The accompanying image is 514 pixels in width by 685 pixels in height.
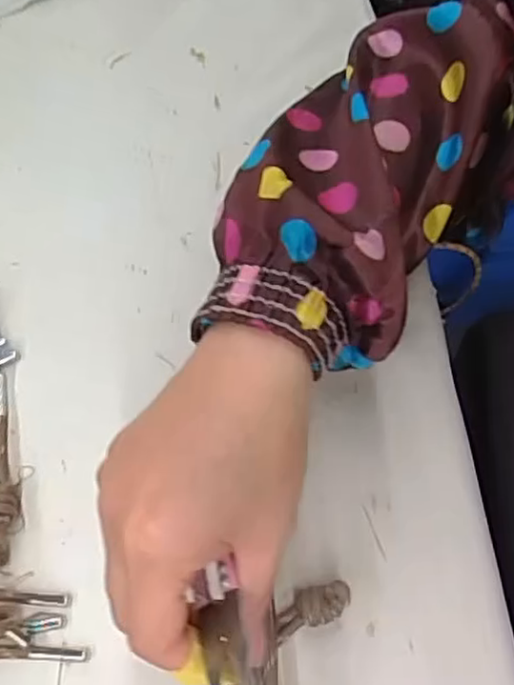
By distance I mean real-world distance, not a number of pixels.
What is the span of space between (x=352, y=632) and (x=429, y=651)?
0.033m

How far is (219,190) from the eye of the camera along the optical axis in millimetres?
374

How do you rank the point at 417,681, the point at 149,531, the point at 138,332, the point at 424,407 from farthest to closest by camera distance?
the point at 138,332
the point at 424,407
the point at 417,681
the point at 149,531

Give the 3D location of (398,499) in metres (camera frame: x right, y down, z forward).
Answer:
(0.066, 0.073, 0.303)

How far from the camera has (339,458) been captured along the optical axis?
0.313 m

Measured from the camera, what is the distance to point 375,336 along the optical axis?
25.3 cm

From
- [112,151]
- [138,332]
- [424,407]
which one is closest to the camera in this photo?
[424,407]

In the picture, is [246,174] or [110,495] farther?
[246,174]

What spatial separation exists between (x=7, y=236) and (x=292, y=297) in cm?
21.0

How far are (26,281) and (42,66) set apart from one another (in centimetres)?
14.5

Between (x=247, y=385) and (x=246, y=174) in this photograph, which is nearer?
(x=247, y=385)

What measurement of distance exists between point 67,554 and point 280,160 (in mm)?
201

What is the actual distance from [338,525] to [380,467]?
3.4 cm

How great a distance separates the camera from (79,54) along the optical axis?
0.418 meters

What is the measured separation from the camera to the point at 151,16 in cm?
42.7

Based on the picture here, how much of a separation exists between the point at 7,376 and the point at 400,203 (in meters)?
0.215

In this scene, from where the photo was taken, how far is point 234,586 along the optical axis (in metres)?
0.237

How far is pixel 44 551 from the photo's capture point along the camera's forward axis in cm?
31.1

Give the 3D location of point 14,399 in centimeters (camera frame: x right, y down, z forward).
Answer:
(-12.1, 2.9, 34.5)

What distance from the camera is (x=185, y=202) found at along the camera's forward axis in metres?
0.375

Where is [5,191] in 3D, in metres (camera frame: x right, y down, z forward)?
(-0.143, -0.086, 0.389)

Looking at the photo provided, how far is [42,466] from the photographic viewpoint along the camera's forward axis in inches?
12.97

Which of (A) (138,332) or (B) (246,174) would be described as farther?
(A) (138,332)
